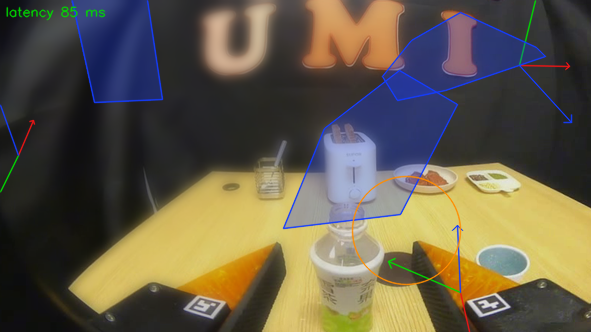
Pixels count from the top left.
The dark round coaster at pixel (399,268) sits 35 cm from the camera.
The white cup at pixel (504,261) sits 24 cm from the camera.
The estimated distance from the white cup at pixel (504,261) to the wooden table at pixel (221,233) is 52 cm.
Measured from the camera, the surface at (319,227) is 50 cm away.
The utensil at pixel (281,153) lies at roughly 70 cm from the camera.
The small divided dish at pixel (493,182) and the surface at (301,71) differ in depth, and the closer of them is the small divided dish at pixel (493,182).
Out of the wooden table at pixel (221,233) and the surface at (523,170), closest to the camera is the wooden table at pixel (221,233).
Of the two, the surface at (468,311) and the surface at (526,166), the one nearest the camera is the surface at (468,311).
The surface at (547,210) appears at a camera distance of 37 cm.
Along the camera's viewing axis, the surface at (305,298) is 32 cm out.
